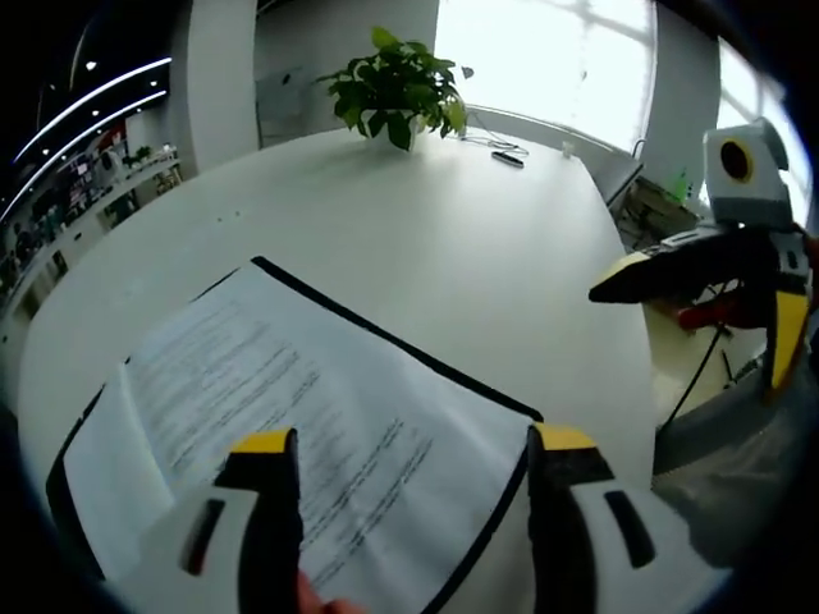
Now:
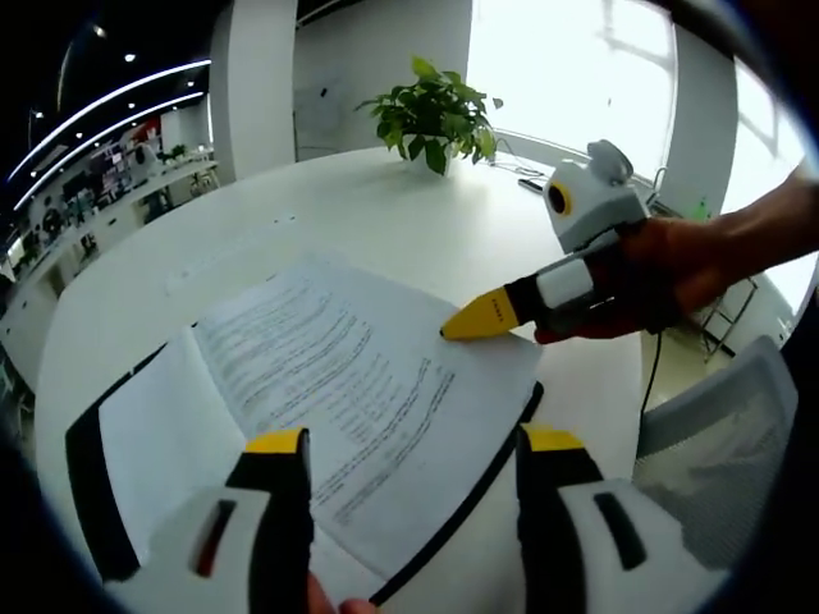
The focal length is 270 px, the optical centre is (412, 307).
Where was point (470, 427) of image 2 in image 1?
[450, 496]
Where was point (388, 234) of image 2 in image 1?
[341, 223]
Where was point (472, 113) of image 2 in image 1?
[439, 83]
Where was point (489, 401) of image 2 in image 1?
[475, 454]
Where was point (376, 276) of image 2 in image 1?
[323, 280]
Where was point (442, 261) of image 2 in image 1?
[406, 252]
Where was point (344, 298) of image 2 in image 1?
[281, 314]
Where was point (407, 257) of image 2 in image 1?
[362, 250]
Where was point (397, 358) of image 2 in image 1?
[346, 401]
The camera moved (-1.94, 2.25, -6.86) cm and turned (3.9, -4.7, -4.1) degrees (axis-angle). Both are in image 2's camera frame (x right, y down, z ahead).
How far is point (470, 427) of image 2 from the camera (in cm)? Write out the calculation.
Match in image 1: (450, 496)
Lens distortion: too large to triangulate
Depth ≈ 17.5 cm
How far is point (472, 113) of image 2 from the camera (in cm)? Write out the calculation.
Match in image 1: (439, 83)
Lens distortion: too large to triangulate
Depth ≈ 61.7 cm
